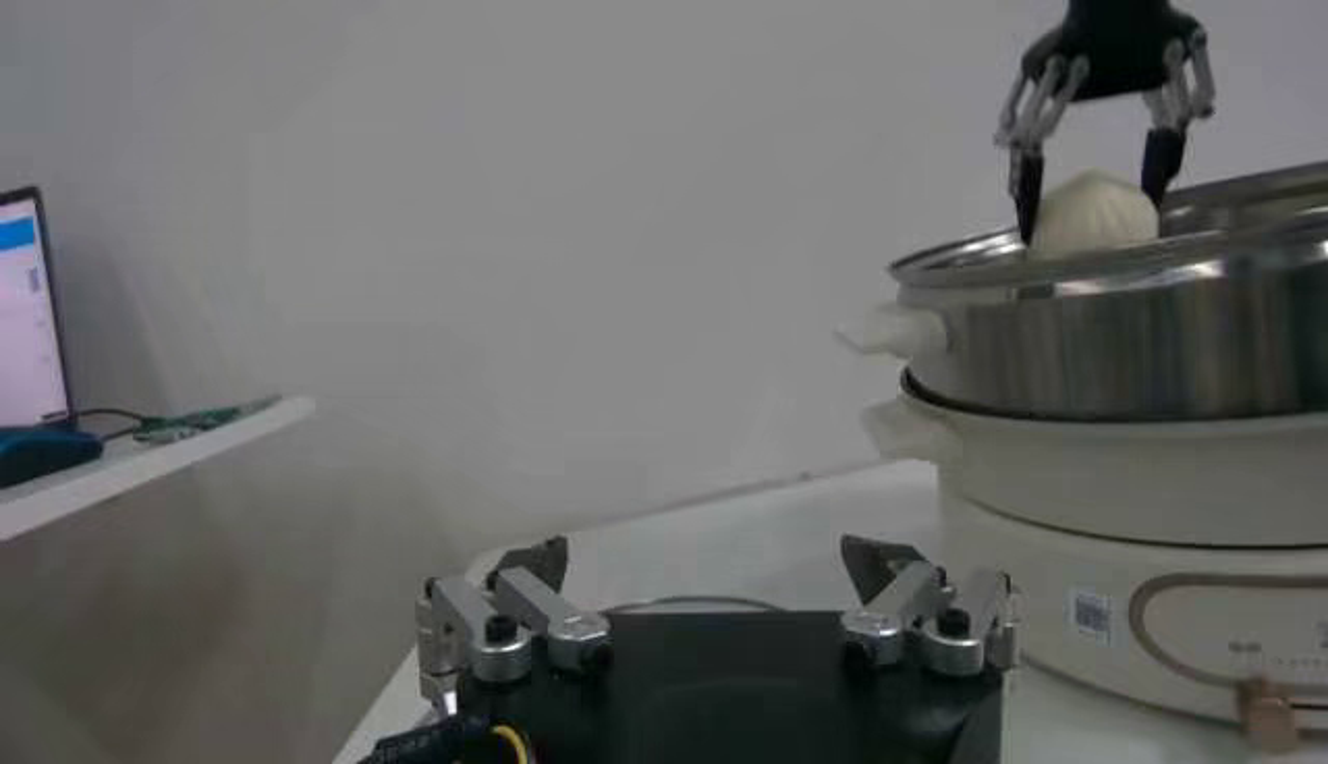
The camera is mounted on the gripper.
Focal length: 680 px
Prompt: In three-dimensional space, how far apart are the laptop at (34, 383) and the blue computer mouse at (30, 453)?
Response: Roughly 0.272 meters

